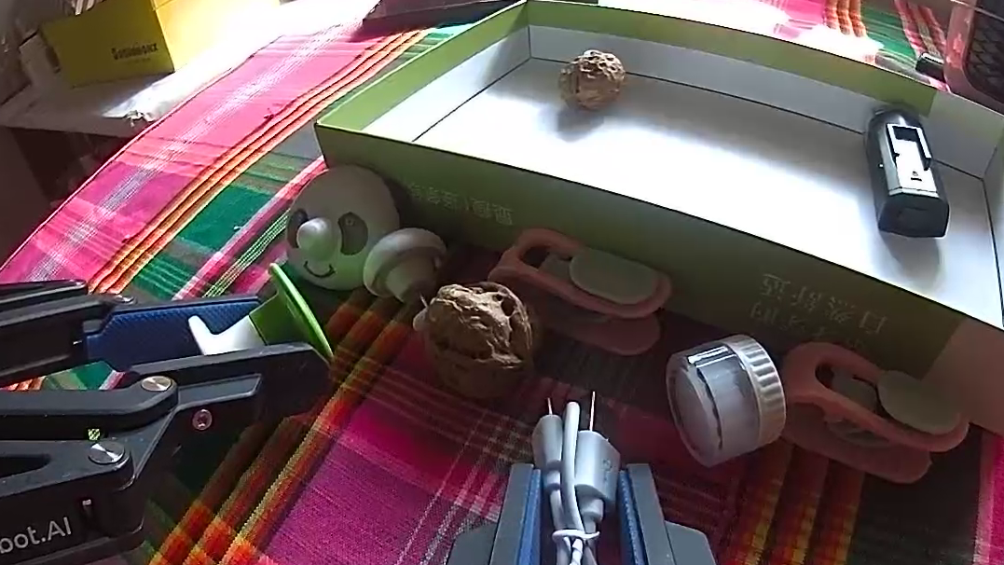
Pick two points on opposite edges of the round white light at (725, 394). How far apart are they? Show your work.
True span: about 2.6 cm
Edge pixels: (708, 343), (745, 454)
Span in the image = sqrt((745 - 708)^2 + (454 - 343)^2) = 117 px
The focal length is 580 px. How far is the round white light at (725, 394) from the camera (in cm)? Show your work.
Distance from the camera = focal length * true span / span in the image = 580 * 2.6 / 117 = 12.9 cm
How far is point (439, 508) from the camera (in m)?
0.13
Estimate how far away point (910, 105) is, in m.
0.20
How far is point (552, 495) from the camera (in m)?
0.12
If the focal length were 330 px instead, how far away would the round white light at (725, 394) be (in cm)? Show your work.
Distance from the camera = focal length * true span / span in the image = 330 * 2.6 / 117 = 7.3 cm
